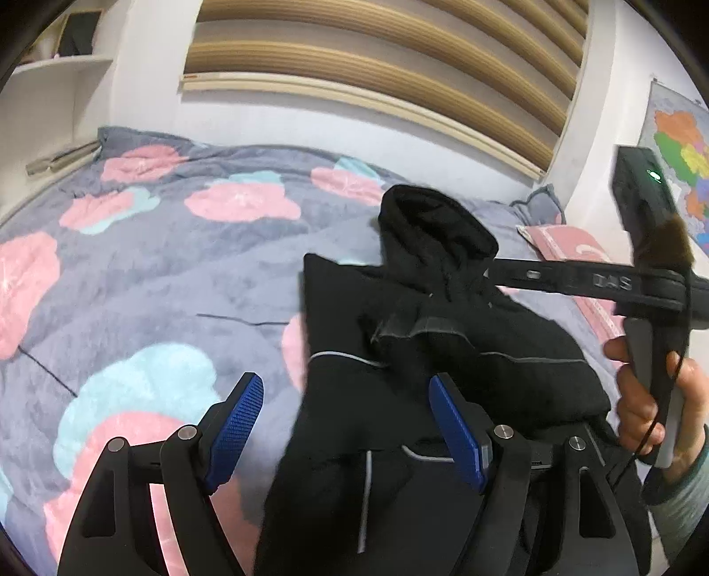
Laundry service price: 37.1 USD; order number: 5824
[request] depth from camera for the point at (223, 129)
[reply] 69.1 cm from the camera.
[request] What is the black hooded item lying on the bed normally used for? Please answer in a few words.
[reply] Wearing as clothing
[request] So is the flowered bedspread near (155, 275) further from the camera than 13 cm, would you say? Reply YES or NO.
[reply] YES
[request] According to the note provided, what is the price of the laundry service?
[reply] The price of the laundry service is 37.1 USD.
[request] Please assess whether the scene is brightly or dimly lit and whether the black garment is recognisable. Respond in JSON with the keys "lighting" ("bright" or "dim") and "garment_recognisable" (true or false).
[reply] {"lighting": "bright", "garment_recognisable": true}
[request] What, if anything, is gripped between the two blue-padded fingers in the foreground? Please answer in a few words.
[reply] Nothing; the fingers are open
